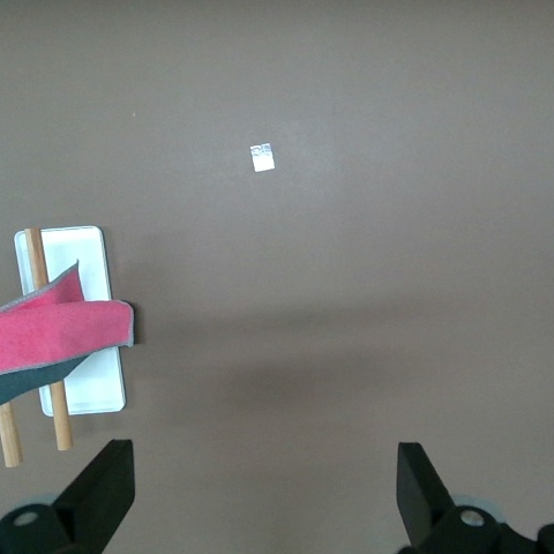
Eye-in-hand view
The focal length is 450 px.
Is the small white tag at (262, 158) to your left, gripper-wise? (yes/no) Yes.
If the gripper moves 10 inches in the direction it points, is it still short of the small white tag at (262, 158), or not? (yes/no) Yes.
What forward distance along the approach axis separates the fingertips from the cloth at (39, 342) (inches)? Roughly is fine. Just the number. 11
In the left-right direction, how far is the cloth at (39, 342) from the fingers (inches)? Roughly is fine. 10 left
